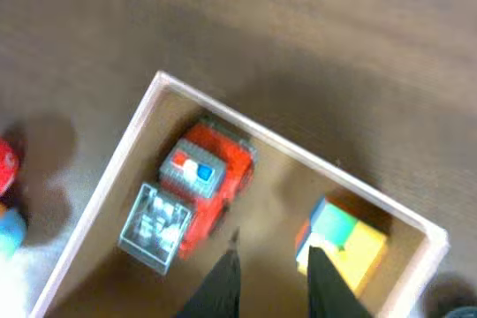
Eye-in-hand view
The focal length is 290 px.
To grasp the red toy at (228,147), the jaws have to slide left.
In this image, the red ball at (2,162) sits on the gripper's left.
Only counting the approach direction, the red ball at (2,162) is forward of the fingertip plane by 159 millimetres.
